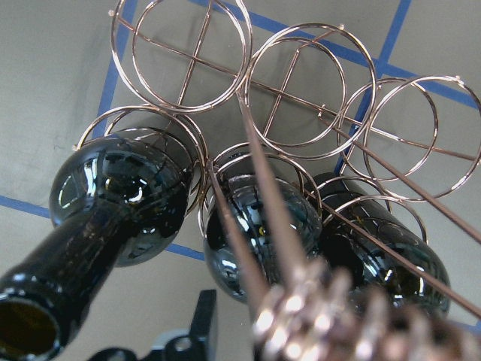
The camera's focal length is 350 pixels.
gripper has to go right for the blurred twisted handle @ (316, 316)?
Yes

